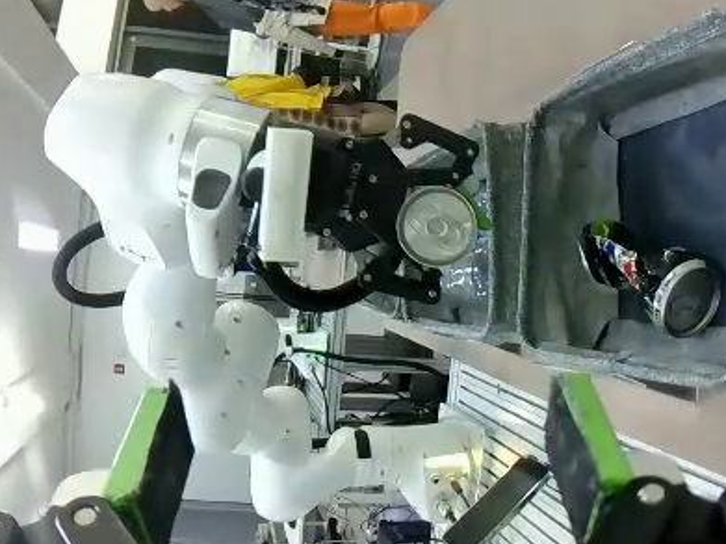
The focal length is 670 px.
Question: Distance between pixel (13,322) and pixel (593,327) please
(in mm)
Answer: That's roughly 4381 millimeters.

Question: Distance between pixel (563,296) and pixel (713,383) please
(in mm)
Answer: That's roughly 263 millimeters.

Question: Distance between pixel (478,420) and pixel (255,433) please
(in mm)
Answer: That's roughly 391 millimeters.

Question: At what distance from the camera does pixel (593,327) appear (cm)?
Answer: Maybe 57.7 centimeters.

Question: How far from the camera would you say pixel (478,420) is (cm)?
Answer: It's roughly 116.6 centimeters from the lens.

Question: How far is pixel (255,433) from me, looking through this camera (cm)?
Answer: Around 110.8 centimeters.

